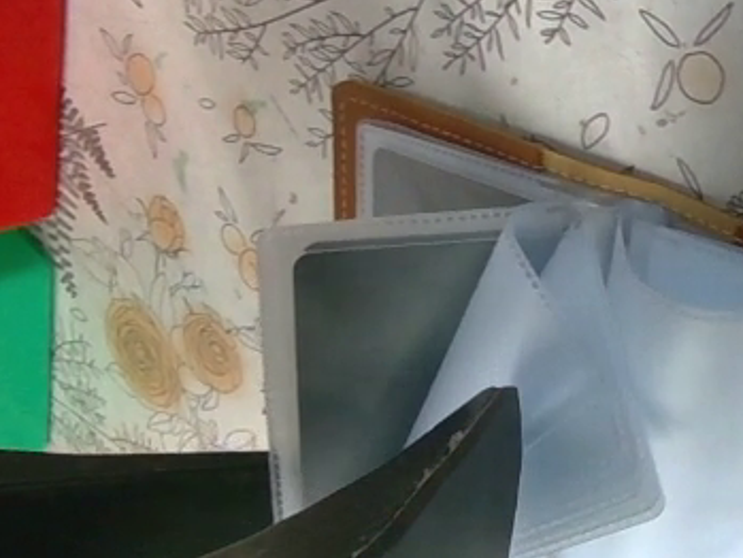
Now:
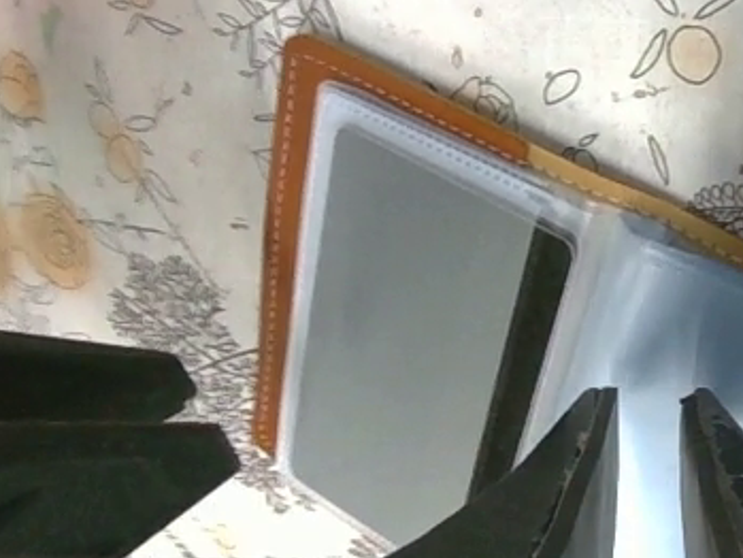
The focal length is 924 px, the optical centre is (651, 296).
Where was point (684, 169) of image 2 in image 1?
[713, 182]
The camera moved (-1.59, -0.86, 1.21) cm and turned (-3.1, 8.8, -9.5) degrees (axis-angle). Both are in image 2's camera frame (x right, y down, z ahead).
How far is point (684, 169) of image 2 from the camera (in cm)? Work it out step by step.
Same point in image 1: (713, 182)
Lens distortion: small
With the camera's turn undone = (713, 182) rotated by (3.1, -8.8, 9.5) degrees = (594, 131)
Parallax in x = 594 - 684 = -90 px
Pixels from centre = 594 - 651 = -57 px
Depth = (focal length × move right - pixels from centre × move ahead) / parallax = (924 × (-1.59) - (-57) × 1.21) / (-90) = (-1469.16 - (-68.97)) / (-90) = -1400.19 / (-90) = 15.6 cm
